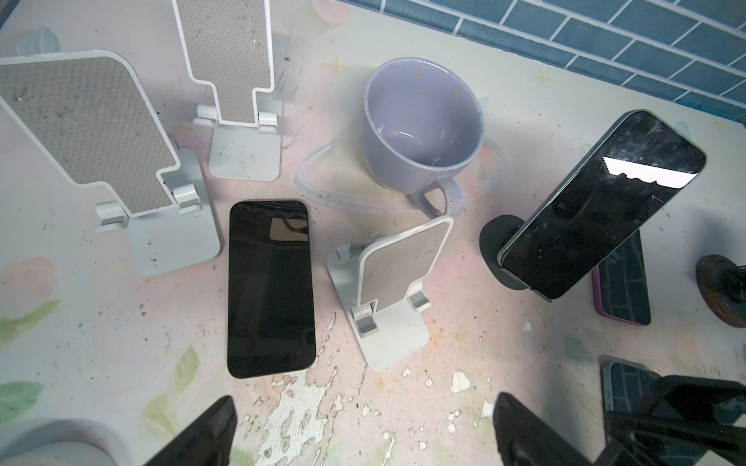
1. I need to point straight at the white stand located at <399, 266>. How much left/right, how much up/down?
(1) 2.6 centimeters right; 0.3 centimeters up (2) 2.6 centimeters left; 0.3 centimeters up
(1)
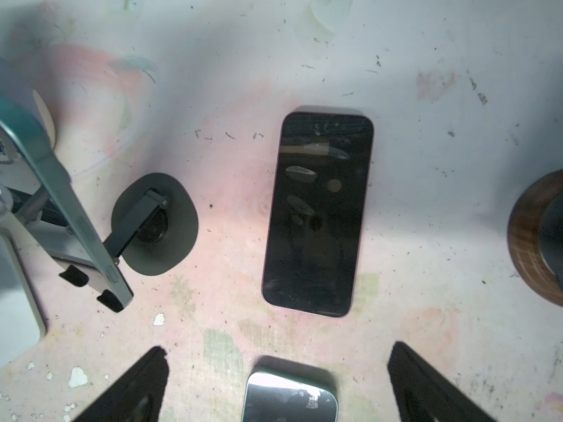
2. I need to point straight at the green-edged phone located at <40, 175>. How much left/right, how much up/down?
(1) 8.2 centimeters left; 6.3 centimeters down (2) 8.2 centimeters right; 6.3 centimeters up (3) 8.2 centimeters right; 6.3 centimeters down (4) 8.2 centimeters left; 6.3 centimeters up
(4)
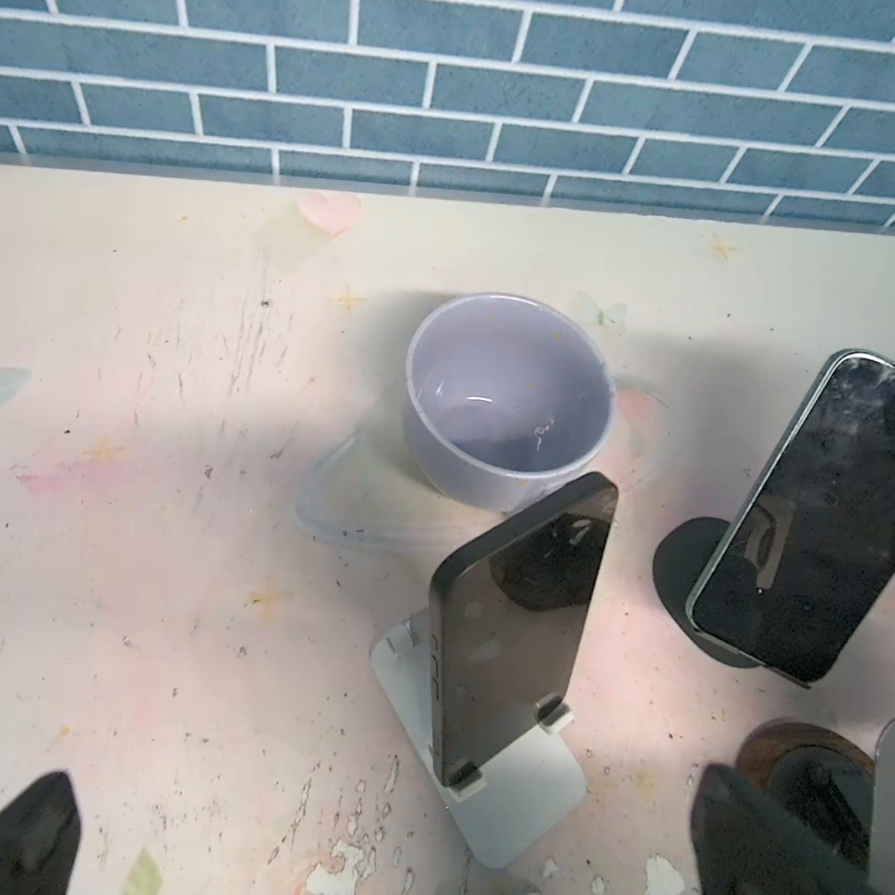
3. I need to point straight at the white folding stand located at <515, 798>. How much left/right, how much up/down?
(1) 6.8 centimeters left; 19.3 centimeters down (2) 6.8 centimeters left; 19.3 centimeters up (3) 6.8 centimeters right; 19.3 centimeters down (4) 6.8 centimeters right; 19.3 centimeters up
(3)
